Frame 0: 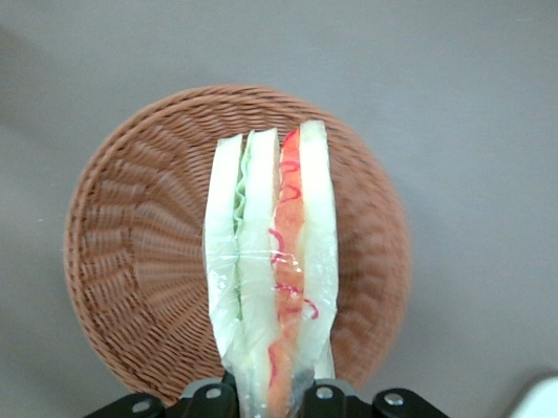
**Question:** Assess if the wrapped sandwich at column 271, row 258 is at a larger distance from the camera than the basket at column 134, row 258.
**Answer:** no

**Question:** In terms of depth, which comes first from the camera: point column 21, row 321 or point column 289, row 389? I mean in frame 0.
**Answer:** The nearer one is point column 289, row 389.

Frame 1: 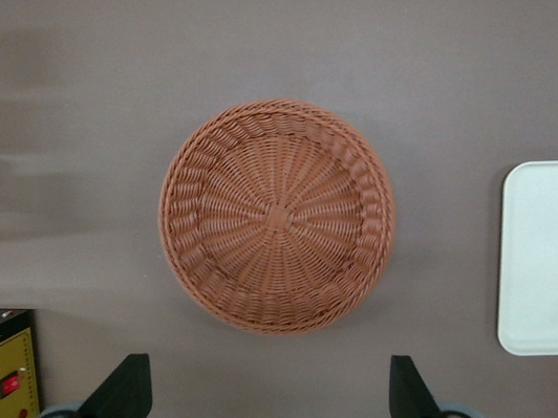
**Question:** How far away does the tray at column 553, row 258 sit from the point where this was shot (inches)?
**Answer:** 20.5 inches or so.

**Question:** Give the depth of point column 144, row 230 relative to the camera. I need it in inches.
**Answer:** Somewhere near 22.8 inches.

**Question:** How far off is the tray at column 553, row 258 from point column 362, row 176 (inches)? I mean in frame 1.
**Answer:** Just about 11.3 inches.

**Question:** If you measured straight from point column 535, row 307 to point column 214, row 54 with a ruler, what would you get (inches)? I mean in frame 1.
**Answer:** It comes to 21.7 inches.

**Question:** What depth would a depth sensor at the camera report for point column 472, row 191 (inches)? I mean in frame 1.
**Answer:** 20.8 inches, roughly.

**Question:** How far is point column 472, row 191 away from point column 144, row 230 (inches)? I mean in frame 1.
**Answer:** Estimated: 17.7 inches.

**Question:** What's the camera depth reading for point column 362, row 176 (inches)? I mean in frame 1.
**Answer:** It's about 19.9 inches away.

